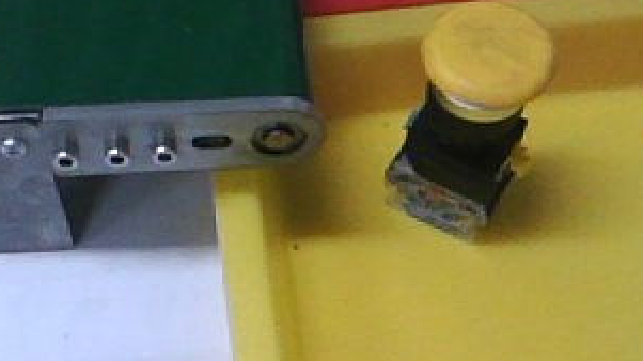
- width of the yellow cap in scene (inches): 1.4
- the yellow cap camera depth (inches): 11.6
